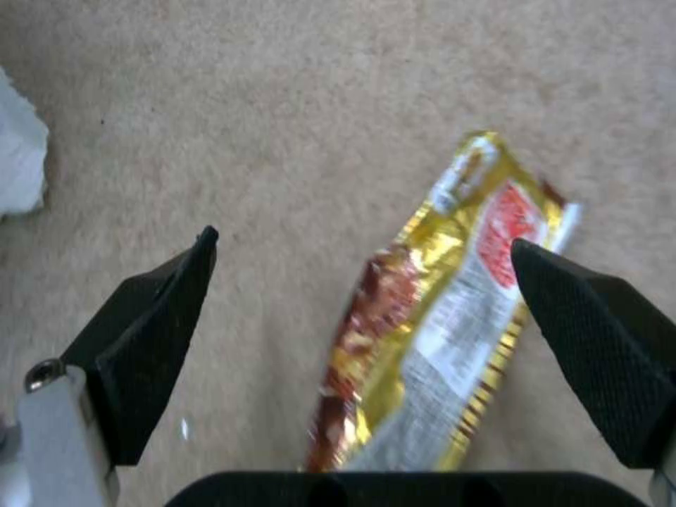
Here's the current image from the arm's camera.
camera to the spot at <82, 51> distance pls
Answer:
around 18.7 cm
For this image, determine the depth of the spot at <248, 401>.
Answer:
around 14.7 cm
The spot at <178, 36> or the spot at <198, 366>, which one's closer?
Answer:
the spot at <198, 366>
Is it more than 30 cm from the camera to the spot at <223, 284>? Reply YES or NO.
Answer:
NO
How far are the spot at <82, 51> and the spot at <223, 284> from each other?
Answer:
around 13.3 cm
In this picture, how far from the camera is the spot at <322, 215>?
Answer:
around 16.9 cm
